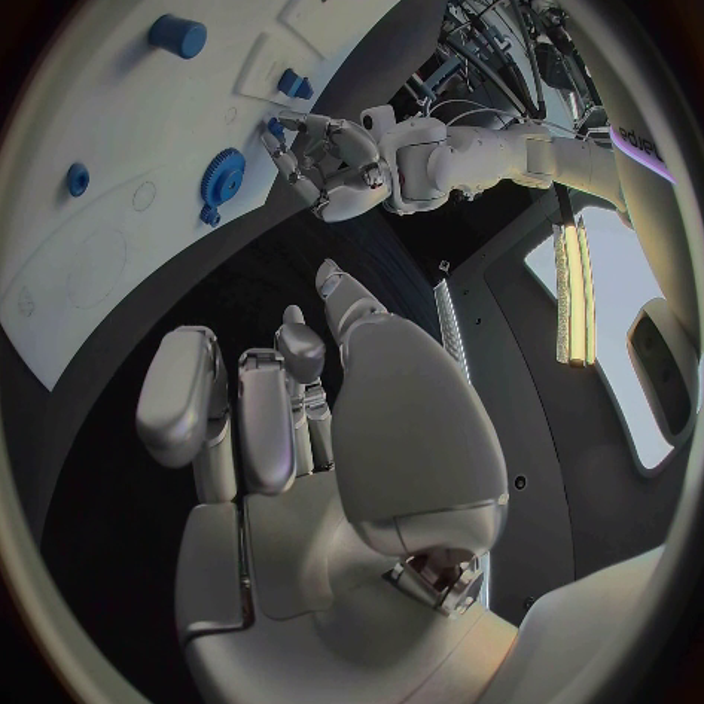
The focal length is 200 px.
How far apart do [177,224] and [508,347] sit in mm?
2106

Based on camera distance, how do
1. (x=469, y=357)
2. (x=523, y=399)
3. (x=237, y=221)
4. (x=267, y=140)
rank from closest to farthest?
(x=267, y=140)
(x=237, y=221)
(x=523, y=399)
(x=469, y=357)

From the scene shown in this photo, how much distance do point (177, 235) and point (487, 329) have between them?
230.7 cm

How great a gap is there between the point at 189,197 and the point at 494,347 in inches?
84.52

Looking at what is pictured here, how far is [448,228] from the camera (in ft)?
8.150

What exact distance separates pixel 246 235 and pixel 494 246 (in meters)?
3.006

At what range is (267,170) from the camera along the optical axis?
0.866ft

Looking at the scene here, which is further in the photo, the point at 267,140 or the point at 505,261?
the point at 505,261

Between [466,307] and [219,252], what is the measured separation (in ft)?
8.396

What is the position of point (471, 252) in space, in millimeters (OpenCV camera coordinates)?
(1805, -1201, 2585)

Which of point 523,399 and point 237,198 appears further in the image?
point 523,399

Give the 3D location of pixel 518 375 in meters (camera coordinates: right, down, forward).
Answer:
(1.365, 0.156, 1.309)

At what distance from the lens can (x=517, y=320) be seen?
1520 mm

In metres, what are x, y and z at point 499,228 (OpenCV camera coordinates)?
(2.091, -1.389, 2.185)

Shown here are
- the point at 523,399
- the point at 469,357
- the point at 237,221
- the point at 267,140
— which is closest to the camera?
the point at 267,140

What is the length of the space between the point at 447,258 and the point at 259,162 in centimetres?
317.2

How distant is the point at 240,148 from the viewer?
0.168 metres

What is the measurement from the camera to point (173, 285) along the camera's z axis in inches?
8.76

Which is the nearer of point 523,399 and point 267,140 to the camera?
point 267,140

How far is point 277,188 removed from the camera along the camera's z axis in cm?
37.0

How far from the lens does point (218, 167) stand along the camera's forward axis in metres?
0.149

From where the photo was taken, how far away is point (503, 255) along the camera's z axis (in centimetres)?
198.9

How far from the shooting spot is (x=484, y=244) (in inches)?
94.70
